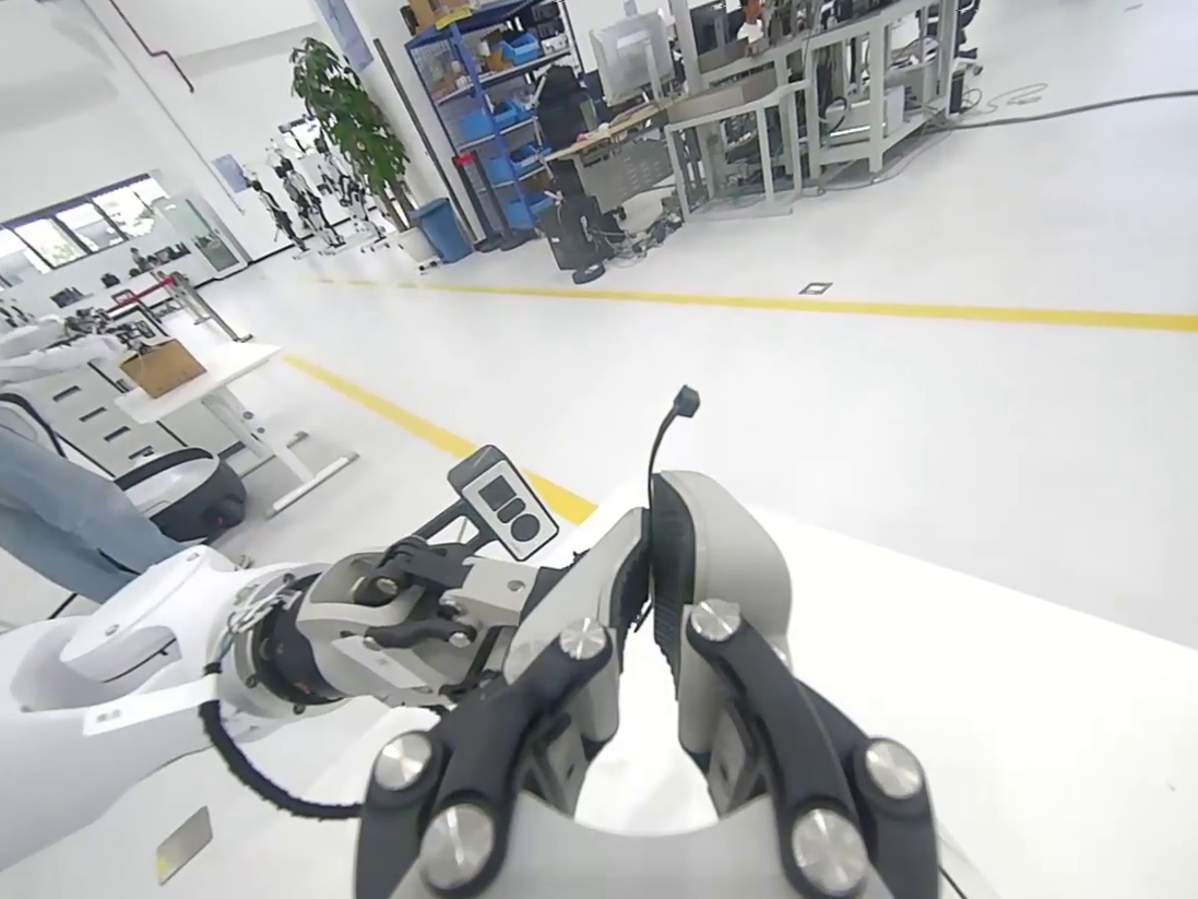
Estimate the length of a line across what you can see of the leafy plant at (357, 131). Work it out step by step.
Real size ≈ 50.4 cm
Edges: (338, 147), (382, 113)
Size in pixels = sqrt((382 - 338)^2 + (147 - 113)^2) = 56 px
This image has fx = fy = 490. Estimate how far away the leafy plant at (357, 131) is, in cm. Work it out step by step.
Depth = focal length * real size / size in pixels = 490 * 50.4 / 56 = 441.0 cm
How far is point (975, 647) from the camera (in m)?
0.368
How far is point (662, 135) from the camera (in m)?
3.641
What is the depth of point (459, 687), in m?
0.202
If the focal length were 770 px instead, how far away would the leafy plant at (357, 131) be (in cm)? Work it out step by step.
Depth = focal length * real size / size in pixels = 770 * 50.4 / 56 = 693.0 cm
